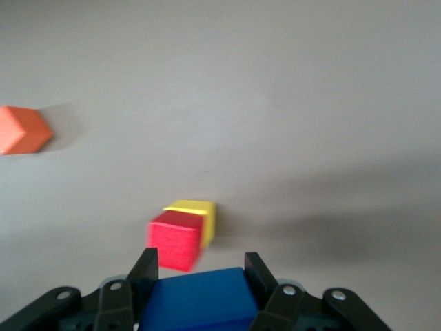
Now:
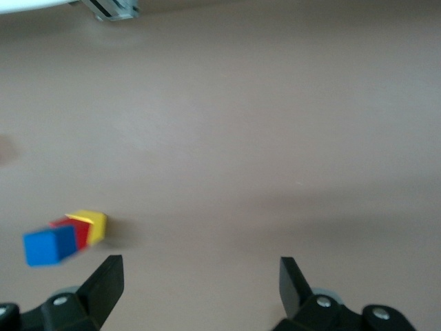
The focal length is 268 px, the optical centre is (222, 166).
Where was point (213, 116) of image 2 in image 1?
[383, 23]
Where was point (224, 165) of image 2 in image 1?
[407, 101]
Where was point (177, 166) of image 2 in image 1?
[324, 114]
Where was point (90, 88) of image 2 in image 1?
[175, 13]
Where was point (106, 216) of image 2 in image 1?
[215, 205]
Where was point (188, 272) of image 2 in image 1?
[353, 280]
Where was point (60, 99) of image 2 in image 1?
[133, 38]
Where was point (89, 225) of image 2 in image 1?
[202, 217]
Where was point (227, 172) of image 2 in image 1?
[414, 113]
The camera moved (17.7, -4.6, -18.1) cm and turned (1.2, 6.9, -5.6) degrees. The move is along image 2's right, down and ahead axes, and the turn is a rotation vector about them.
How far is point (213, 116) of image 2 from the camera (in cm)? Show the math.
Same point in image 1: (383, 23)
Lens distortion: small
Without the rotation = (383, 23) rotated by (-1.2, -6.9, 5.6) degrees = (352, 52)
Shift in x = 352 − 213 = 139 px
Pixels from centre = 352 − 222 = 130 px
Depth = (focal length × move right − pixels from centre × move ahead) / shift = (268 × 17.7 − 130 × (-18.1)) / 139 = (4743.6 − (-2353)) / 139 = 7096.6 / 139 = 51.1 cm
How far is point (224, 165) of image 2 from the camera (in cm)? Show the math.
Same point in image 1: (407, 101)
Lens distortion: small
Without the rotation = (407, 101) rotated by (-1.2, -6.9, 5.6) degrees = (367, 127)
Shift in x = 367 − 224 = 143 px
Pixels from centre = 367 − 222 = 145 px
Depth = (focal length × move right − pixels from centre × move ahead) / shift = (268 × 17.7 − 145 × (-18.1)) / 143 = (4743.6 − (-2624.5)) / 143 = 7368.1 / 143 = 51.5 cm
